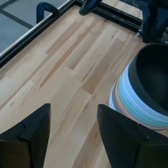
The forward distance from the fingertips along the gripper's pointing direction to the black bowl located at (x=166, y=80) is 21.5 cm.
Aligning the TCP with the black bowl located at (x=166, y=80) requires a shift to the right.
